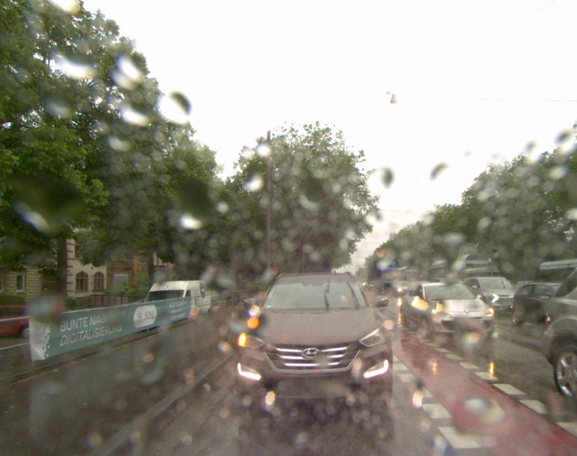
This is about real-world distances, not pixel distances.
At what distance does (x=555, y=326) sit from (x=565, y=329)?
0.20m

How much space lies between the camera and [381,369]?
3909 mm

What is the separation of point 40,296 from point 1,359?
37.8 m

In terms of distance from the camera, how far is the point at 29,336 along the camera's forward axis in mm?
6139

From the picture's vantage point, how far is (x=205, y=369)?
6772 millimetres

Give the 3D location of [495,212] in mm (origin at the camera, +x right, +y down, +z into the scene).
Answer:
(29813, -2179, 52434)

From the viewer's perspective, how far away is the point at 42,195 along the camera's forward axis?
11.5 metres

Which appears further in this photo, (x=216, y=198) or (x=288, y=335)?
(x=216, y=198)

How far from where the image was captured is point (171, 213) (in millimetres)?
29794

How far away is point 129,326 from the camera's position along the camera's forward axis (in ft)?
30.2

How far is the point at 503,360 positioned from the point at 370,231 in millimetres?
42588

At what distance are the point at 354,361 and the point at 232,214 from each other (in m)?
32.8

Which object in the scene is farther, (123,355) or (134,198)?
(134,198)

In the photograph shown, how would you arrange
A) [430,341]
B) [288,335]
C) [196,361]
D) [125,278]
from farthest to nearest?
[125,278] → [430,341] → [196,361] → [288,335]

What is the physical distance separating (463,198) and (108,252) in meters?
64.2

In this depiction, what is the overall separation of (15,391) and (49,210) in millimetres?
7699

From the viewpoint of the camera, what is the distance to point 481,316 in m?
8.67

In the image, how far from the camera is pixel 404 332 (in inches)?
451

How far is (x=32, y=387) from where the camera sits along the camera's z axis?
5810 mm

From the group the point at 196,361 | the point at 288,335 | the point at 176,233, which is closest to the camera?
the point at 288,335

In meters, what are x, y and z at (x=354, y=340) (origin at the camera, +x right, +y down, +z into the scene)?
(0.74, 1.25, 4.05)

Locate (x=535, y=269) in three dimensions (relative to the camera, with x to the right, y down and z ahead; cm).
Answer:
(3818, 624, 5475)

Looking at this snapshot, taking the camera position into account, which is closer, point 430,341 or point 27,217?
point 430,341
